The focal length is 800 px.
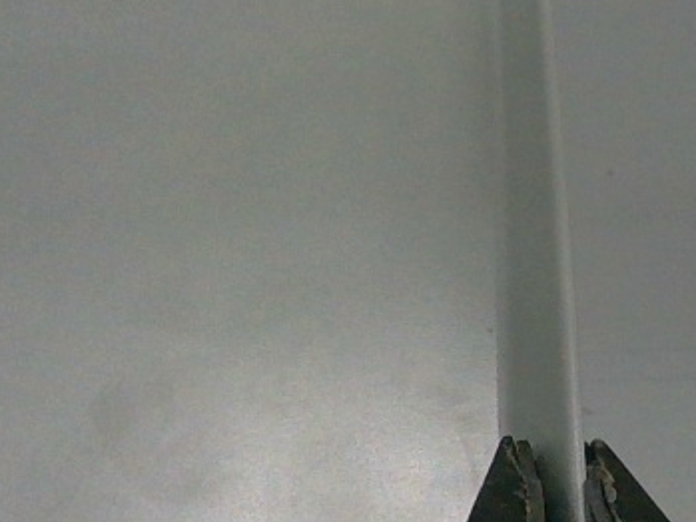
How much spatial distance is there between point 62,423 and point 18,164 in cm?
4.8

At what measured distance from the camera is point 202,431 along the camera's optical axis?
0.114 meters

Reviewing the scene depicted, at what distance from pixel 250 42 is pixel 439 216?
0.051m

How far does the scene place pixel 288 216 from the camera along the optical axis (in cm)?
13.0

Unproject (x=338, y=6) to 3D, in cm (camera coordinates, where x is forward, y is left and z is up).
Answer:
(14.8, 0.1, 4.6)

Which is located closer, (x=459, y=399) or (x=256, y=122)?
(x=459, y=399)

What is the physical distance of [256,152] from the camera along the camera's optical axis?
0.449ft

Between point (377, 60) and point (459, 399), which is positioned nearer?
point (459, 399)

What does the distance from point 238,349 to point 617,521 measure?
6.2cm

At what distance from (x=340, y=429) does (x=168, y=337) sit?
3.0cm

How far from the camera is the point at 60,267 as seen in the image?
0.132 m

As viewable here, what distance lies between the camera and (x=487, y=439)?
103mm

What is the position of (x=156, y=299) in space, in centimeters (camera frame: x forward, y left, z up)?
(12.6, 2.8, -0.6)

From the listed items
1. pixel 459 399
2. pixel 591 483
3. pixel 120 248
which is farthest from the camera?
pixel 120 248

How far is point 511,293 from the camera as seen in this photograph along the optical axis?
0.113 meters

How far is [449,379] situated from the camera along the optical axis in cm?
10.9

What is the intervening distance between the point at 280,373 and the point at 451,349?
0.025 m

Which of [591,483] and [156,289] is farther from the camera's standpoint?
[156,289]

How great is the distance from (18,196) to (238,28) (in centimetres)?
4.7

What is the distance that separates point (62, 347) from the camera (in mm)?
125

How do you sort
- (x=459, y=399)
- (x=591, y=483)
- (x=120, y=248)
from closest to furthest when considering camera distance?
(x=591, y=483), (x=459, y=399), (x=120, y=248)

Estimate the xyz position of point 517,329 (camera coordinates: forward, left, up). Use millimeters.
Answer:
(108, -23, -9)

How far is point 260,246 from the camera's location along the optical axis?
0.419ft
